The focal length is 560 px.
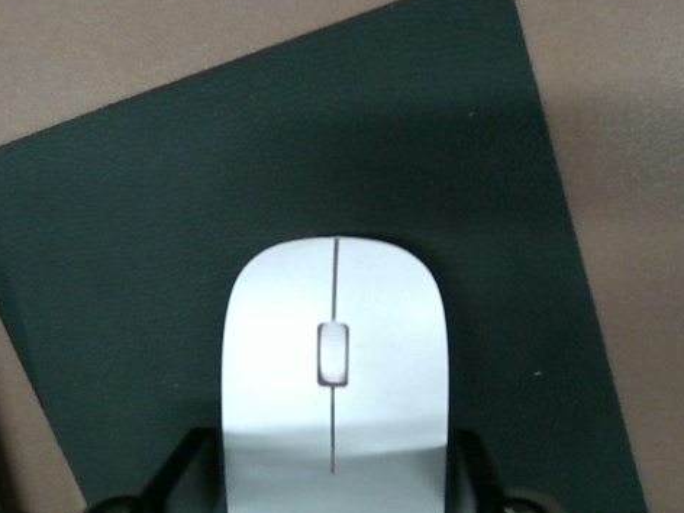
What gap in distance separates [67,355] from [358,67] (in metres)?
0.12

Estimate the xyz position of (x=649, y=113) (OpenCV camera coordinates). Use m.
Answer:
(0.081, -0.037, 0.143)

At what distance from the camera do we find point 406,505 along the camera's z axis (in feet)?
0.46

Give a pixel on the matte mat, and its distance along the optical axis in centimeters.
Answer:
[190,241], 15.8 centimeters

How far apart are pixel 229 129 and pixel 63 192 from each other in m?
0.05

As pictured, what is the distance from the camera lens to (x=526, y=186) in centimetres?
14.8

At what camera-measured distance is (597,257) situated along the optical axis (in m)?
0.15

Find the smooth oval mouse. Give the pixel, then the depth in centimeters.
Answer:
(335,402), 13.8 centimeters

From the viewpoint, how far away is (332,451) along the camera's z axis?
0.457 ft

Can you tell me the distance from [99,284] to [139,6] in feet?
0.25

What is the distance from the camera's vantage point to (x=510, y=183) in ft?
0.49

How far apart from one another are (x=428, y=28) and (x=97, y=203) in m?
0.10

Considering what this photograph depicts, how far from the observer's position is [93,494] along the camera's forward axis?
0.17m

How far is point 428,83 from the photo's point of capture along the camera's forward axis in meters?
0.15

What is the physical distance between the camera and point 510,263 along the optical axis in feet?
0.50

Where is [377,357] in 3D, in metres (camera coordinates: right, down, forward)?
(0.009, 0.025, 0.137)
